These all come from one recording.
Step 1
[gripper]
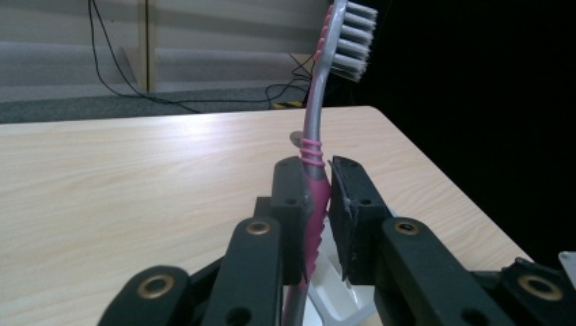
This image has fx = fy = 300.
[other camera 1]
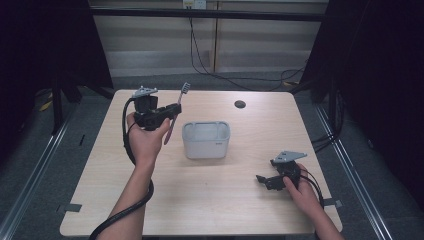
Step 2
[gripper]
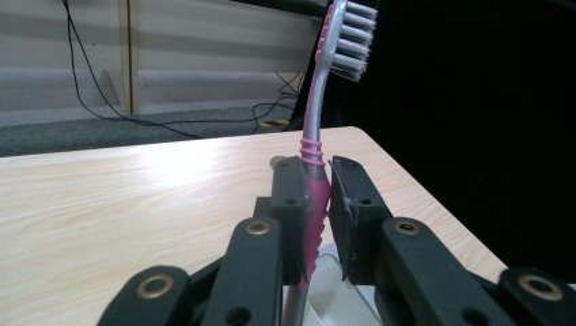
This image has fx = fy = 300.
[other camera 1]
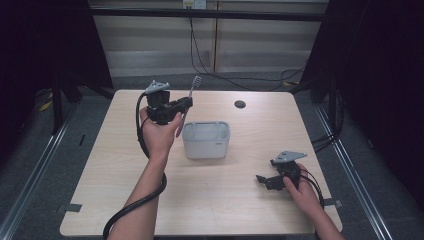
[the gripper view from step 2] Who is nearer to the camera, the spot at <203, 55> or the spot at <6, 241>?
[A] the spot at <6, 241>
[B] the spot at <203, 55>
[A] the spot at <6, 241>
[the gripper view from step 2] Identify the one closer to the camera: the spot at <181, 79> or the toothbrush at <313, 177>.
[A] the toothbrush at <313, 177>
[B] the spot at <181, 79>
[A] the toothbrush at <313, 177>
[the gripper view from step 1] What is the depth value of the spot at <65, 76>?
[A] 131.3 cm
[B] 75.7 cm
[A] 131.3 cm
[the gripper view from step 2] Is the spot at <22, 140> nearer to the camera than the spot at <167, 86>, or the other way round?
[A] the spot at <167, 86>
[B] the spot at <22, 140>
[B] the spot at <22, 140>
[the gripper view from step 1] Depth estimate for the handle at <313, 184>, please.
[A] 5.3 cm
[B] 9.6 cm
[B] 9.6 cm
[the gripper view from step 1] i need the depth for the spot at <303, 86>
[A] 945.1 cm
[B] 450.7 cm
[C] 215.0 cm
[C] 215.0 cm
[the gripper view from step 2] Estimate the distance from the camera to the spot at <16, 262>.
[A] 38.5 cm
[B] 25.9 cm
[B] 25.9 cm
